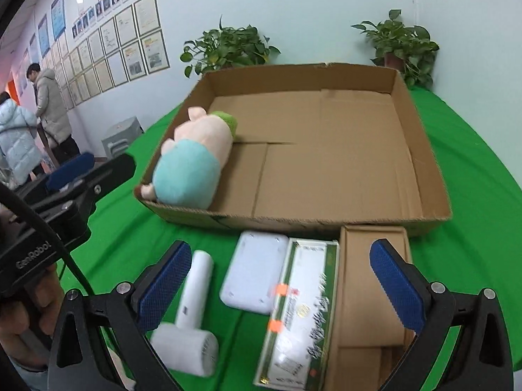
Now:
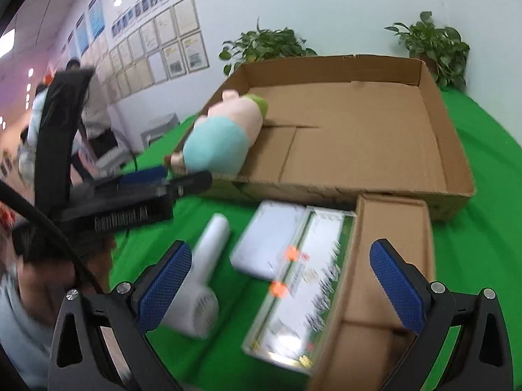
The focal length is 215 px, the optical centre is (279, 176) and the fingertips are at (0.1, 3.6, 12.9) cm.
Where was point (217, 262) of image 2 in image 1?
[207, 299]
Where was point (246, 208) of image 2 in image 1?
[225, 236]
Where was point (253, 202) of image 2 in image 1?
[231, 230]
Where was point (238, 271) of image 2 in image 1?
[229, 307]
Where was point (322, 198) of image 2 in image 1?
[303, 228]
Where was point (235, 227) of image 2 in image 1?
[217, 260]
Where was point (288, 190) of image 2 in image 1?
[269, 223]
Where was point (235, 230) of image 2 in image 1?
[218, 262]
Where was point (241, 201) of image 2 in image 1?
[219, 229]
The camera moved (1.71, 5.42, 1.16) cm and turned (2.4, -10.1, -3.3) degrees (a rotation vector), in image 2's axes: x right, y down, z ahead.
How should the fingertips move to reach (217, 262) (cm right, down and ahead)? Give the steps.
Same point in image 1: (207, 299)
Lens distortion: too large to triangulate
Estimated depth ≈ 23.6 cm
Right of the camera ≈ -7.4 cm
Down from the camera ≈ 10.4 cm
From the fingertips = (right, down, depth) - fingertips = (-7.4, 10.4, 23.6) - (0.1, 3.6, 12.9) = (-7.5, 6.8, 10.7) cm
Between the fingers? no
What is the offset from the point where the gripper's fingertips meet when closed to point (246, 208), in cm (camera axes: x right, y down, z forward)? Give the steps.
Same point in image 1: (225, 236)
Lens distortion: too large to triangulate
Estimated depth ≈ 30.5 cm
Right of the camera = (x - centre x) * depth / focal length = (246 - 279) * 30.5 / 215 = -4.7 cm
Down from the camera = (y - centre y) * depth / focal length = (208 - 176) * 30.5 / 215 = 4.5 cm
From the fingertips = (right, down, depth) - fingertips = (-4.7, 4.5, 30.5) - (0.1, 3.6, 12.9) = (-4.8, 0.9, 17.6) cm
Between the fingers? no
